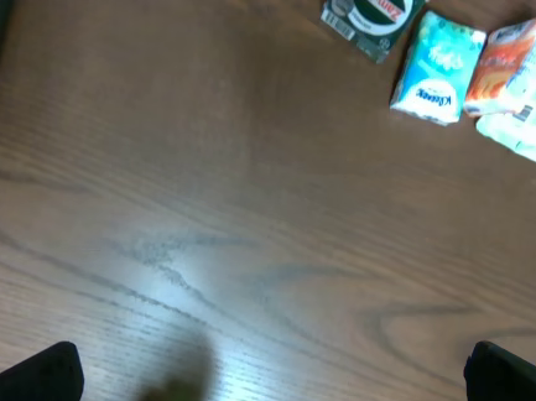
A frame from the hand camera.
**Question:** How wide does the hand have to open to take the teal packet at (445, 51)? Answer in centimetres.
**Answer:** Around 5.2 cm across.

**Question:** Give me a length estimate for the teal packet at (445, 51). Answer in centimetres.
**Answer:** It comes to about 7.6 cm.

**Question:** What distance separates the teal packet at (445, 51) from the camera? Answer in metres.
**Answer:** It's about 0.314 m away.

